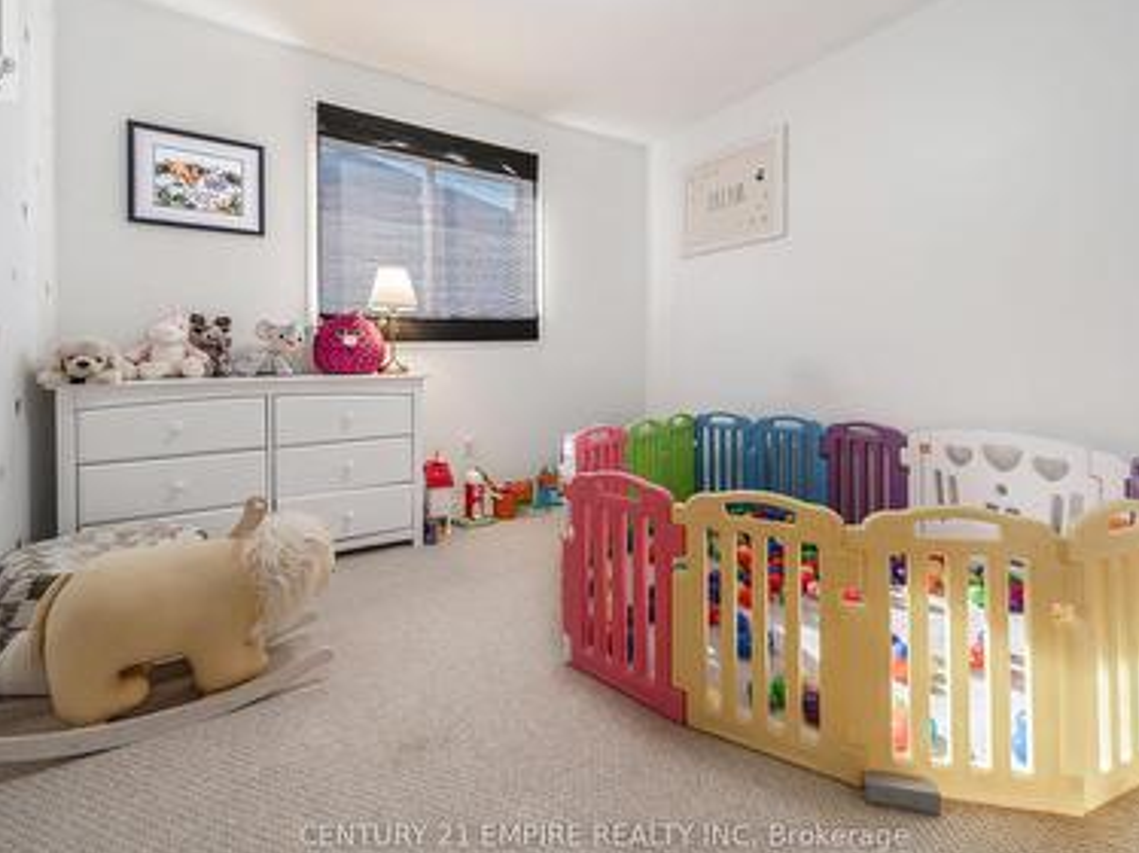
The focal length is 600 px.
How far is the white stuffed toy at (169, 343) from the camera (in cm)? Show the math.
Edges: (128, 356), (208, 356)
Physical size ≈ 31.2 cm
Size in the image = 208 - 128 = 80 px
Depth = focal length · physical size / size in the image = 600 · 31.2 / 80 = 234.0 cm
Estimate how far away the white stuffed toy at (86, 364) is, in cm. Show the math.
Edges: (35, 372), (134, 364)
Physical size ≈ 34.6 cm
Size in the image = √((134 - 35)² + (372 - 364)²) = 99 px
Depth = focal length · physical size / size in the image = 600 · 34.6 / 99 = 209.7 cm
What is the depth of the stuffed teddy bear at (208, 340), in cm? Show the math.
Edges: (217, 315), (217, 376)
Physical size ≈ 26.5 cm
Size in the image = 376 - 315 = 61 px
Depth = focal length · physical size / size in the image = 600 · 26.5 / 61 = 260.7 cm
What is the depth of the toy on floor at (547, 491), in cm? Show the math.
Edges: (546, 466), (546, 510)
Physical size ≈ 26.9 cm
Size in the image = 510 - 466 = 44 px
Depth = focal length · physical size / size in the image = 600 · 26.9 / 44 = 366.8 cm
